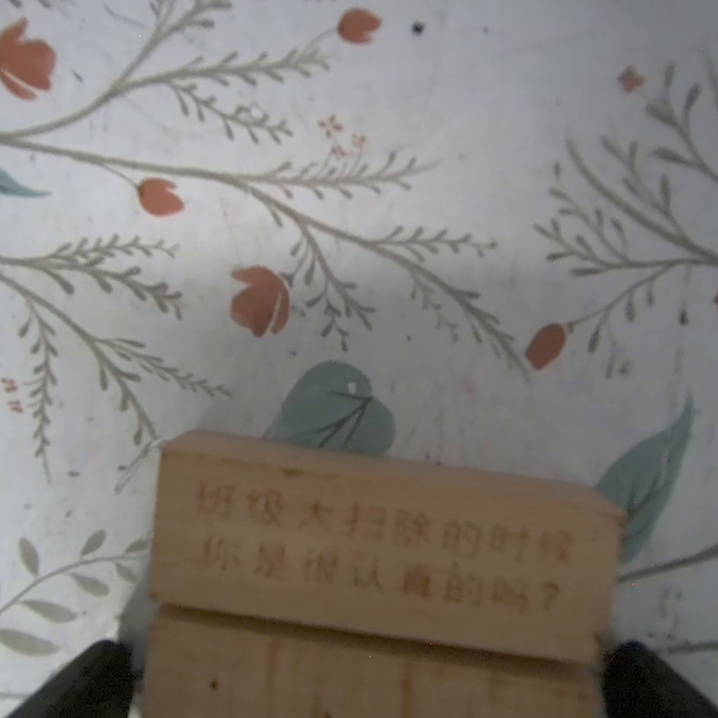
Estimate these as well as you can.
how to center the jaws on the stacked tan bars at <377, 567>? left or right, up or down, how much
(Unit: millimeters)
2 mm to the right; 28 mm up
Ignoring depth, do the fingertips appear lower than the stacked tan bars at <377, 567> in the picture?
yes
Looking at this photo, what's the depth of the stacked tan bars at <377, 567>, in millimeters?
about 79 mm
